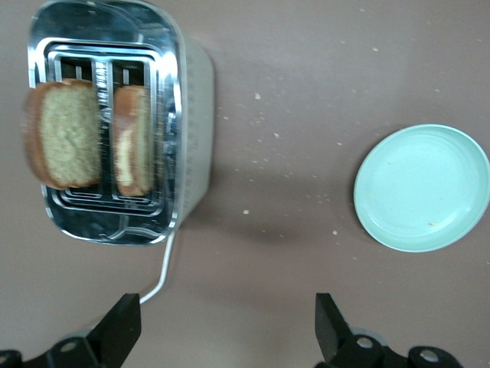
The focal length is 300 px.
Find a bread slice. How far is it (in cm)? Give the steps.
Pixel: (62, 109)
Edges: (59, 82), (63, 189)
Apparent size = sqrt((63 - 59)**2 + (189 - 82)**2) = 107 px
Actual size ~ 9.9 cm
Depth = focal length * actual size / apparent size = 300 * 9.9 / 107 = 27.8 cm
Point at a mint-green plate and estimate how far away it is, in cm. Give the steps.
Pixel: (423, 185)
Edges: (421, 125), (421, 251)
Apparent size = 251 - 125 = 126 px
Actual size ~ 20.0 cm
Depth = focal length * actual size / apparent size = 300 * 20.0 / 126 = 47.6 cm
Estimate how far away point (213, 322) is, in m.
0.554
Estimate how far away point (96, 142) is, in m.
0.318
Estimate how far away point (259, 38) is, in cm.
43.2
